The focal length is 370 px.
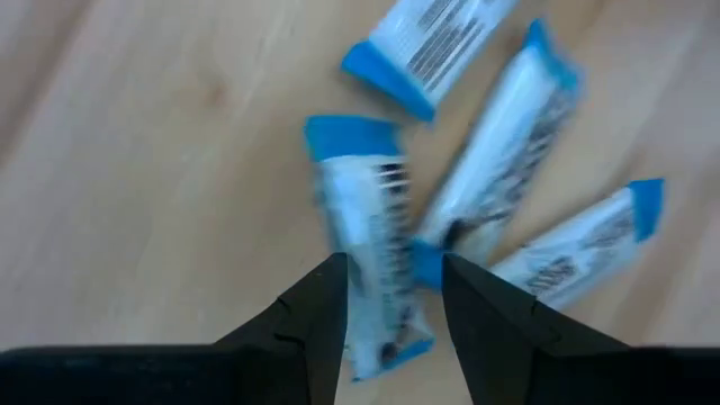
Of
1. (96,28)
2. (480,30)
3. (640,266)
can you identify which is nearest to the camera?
(96,28)

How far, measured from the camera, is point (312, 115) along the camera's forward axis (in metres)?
0.110

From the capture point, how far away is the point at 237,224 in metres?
0.110

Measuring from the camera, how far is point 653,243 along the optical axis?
0.163 m

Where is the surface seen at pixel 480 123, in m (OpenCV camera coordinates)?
(0.039, -0.028, 0.121)

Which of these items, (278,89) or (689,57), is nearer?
(278,89)

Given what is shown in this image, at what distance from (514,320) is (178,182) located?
0.304 feet

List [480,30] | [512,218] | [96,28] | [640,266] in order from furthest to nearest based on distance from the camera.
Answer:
[640,266], [512,218], [480,30], [96,28]

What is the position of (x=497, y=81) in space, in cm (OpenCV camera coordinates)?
(4.6, -4.2, 12.4)

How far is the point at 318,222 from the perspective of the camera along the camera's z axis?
0.385 ft

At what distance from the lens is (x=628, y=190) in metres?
0.140

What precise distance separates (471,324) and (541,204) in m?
0.078

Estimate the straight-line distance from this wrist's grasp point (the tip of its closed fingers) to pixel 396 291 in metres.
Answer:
0.009

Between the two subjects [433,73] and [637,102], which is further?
[637,102]

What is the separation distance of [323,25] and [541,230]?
4.29 inches

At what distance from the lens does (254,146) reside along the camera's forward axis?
10.7cm

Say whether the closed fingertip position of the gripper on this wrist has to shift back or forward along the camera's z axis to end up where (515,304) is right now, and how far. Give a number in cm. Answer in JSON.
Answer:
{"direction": "back", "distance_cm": 3.6}

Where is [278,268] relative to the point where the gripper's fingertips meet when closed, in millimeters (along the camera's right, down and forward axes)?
(-37, 1, 7)

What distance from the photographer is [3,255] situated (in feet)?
0.310

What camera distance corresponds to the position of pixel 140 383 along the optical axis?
35 millimetres

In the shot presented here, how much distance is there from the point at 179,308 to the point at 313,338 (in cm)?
6.8

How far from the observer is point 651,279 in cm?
16.8

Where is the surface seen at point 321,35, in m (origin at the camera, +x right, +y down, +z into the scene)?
(-0.012, -0.050, 0.107)

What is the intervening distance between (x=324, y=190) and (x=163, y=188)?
45 mm

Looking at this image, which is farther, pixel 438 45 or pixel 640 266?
pixel 640 266

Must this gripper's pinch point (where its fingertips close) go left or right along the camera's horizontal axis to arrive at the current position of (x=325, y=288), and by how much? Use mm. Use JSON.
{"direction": "left", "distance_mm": 18}

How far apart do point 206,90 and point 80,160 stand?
0.123 ft
